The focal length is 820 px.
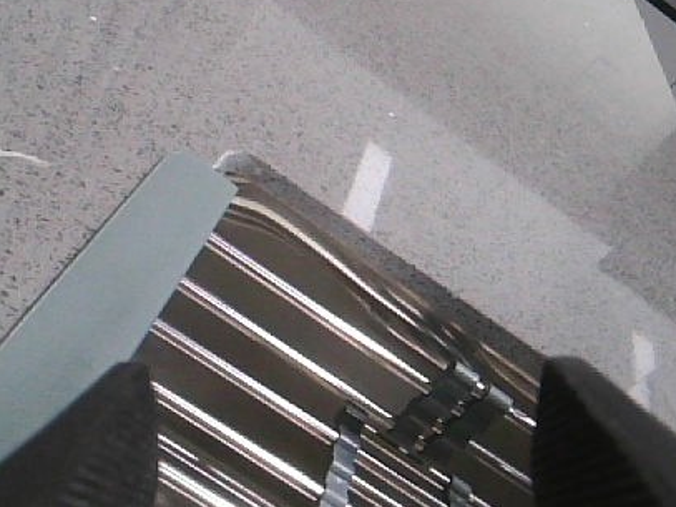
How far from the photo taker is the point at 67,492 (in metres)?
0.08

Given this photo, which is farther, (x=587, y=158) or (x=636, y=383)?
(x=587, y=158)

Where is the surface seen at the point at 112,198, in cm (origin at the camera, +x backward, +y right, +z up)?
(-35.4, -9.7, 2.4)

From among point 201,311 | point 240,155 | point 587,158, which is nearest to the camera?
point 201,311

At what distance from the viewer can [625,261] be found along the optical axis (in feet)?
2.00

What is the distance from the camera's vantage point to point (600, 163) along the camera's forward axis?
72.9 centimetres

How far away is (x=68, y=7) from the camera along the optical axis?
0.44m

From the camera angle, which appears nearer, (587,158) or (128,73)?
(128,73)

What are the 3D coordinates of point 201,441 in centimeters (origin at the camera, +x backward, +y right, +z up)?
(-36.8, -6.0, -8.2)

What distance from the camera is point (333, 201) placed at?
449 millimetres

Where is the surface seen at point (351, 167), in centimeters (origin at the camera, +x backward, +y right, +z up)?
(-48.5, 0.8, 5.1)

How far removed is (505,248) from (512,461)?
0.14m

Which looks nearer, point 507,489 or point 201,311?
point 201,311

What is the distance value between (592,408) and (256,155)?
355mm

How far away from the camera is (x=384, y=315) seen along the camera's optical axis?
0.46 metres

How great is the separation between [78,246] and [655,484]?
0.27 m

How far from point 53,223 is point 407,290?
0.20 meters

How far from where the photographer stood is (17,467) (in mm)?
88

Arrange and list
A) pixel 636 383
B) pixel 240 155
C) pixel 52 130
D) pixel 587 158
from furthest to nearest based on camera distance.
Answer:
pixel 587 158
pixel 636 383
pixel 240 155
pixel 52 130

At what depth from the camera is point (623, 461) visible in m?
0.09

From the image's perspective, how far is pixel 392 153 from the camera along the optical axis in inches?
20.55

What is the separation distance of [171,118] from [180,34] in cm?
9.0
